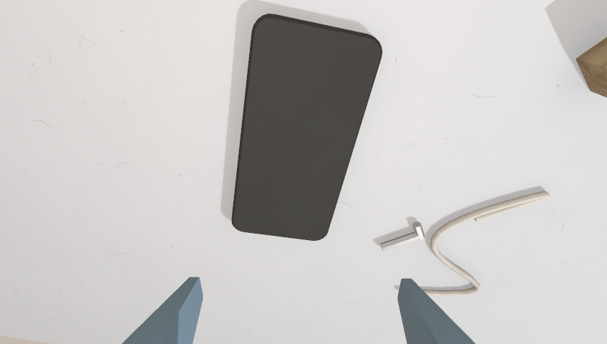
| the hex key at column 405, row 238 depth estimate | 0.271 metres. |
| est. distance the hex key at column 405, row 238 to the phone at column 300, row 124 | 0.136 metres. |
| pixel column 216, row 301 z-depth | 0.311 metres. |
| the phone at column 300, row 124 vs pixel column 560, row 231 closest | The phone at column 300, row 124. |
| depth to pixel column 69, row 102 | 0.208 metres. |
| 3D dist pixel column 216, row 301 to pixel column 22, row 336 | 0.206 metres. |
